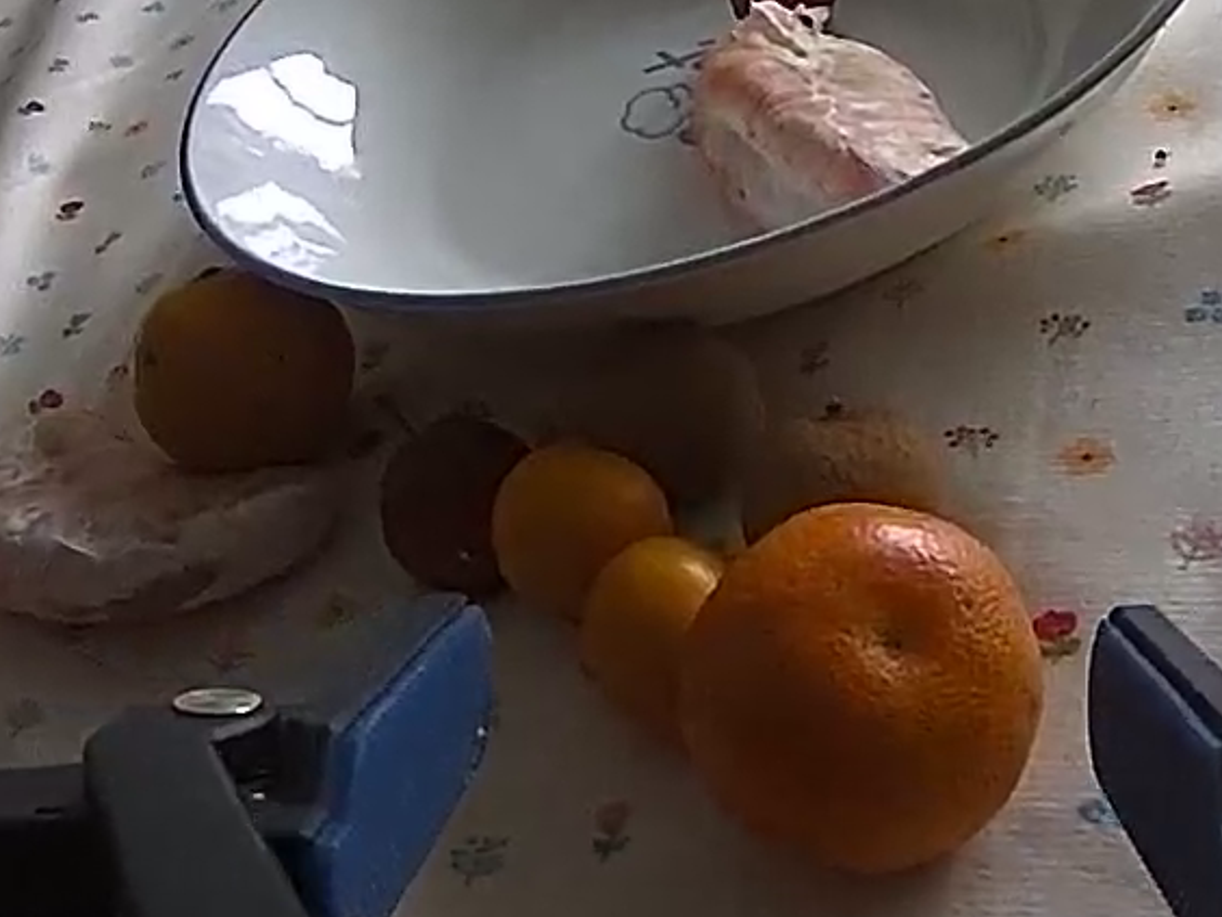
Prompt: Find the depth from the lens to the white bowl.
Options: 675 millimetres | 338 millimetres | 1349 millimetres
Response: 338 millimetres

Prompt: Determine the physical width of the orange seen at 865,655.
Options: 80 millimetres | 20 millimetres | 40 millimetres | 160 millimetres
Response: 40 millimetres

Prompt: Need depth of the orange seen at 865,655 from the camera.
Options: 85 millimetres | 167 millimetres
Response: 167 millimetres

